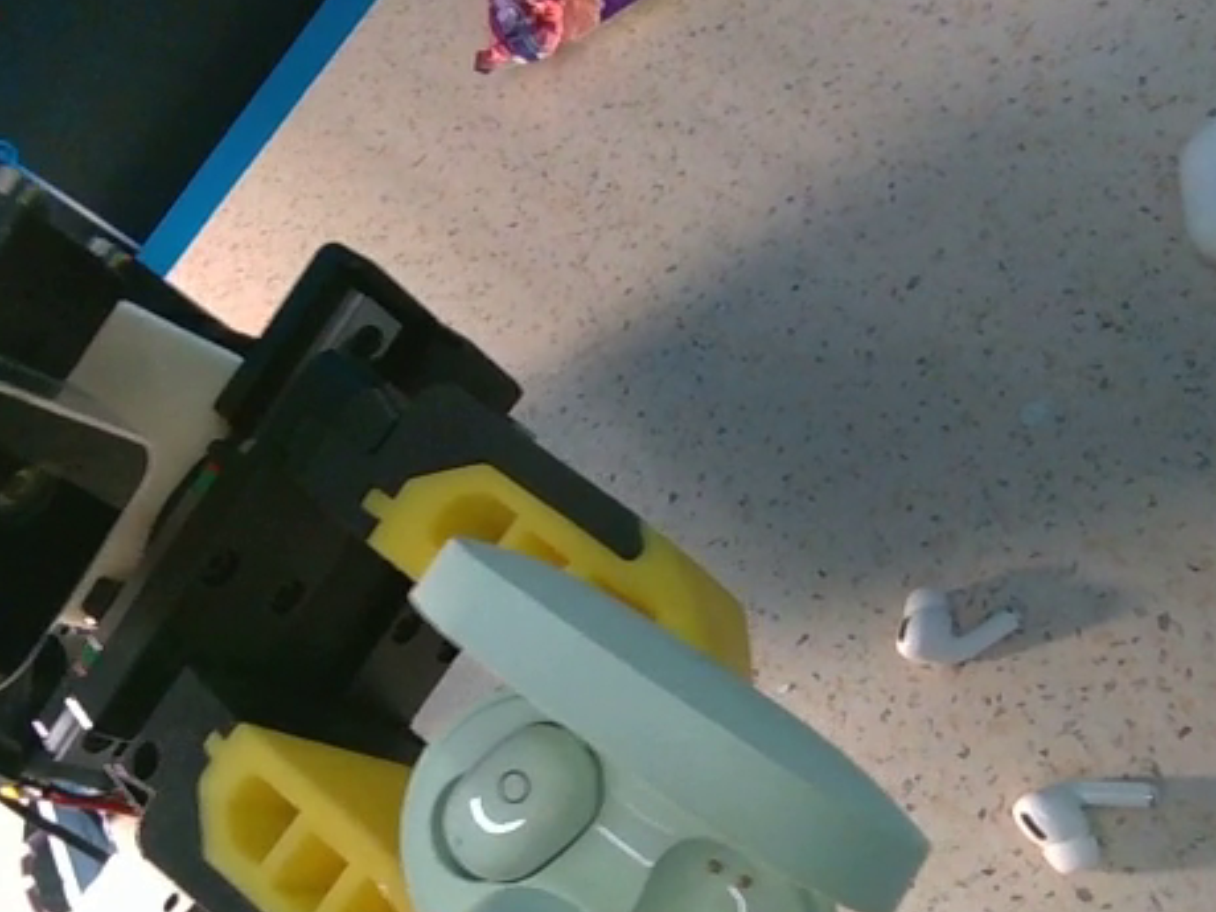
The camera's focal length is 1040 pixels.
Input: The lid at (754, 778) is the goal; which way does the white earbud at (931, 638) move relative to the camera: farther or closer?
Output: closer
Input: In this wrist photo, which way must the white earbud be shifted sideways to sit at the horizontal centre?
Output: left
